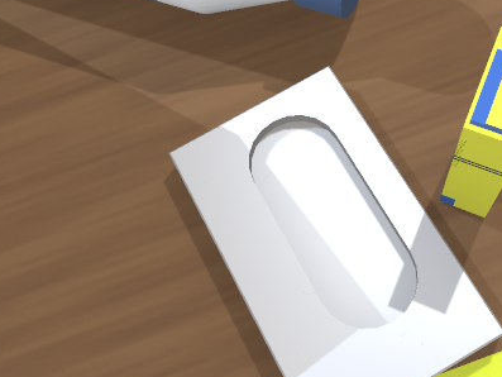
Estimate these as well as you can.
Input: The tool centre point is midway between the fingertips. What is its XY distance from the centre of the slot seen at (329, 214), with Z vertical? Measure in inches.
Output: 0.9
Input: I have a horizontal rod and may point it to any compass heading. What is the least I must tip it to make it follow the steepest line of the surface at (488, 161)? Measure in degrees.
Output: 90
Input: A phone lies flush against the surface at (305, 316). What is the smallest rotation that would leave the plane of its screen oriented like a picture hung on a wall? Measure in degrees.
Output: 90
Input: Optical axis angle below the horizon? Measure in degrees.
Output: 70
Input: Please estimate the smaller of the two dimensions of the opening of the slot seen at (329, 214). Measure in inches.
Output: 1.0
